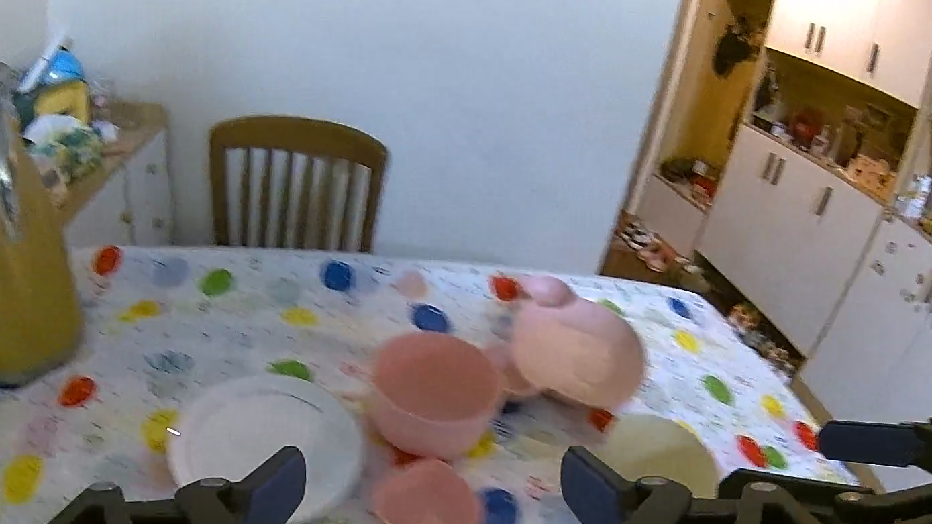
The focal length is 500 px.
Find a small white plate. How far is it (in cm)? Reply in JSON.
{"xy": [239, 421], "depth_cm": 39.4}
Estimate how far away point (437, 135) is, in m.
1.214
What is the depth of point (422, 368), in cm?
44.5
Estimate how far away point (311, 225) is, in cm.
123.8
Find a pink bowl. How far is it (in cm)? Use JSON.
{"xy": [437, 391], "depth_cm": 44.2}
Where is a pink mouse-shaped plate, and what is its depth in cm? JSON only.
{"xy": [426, 497], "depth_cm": 35.7}
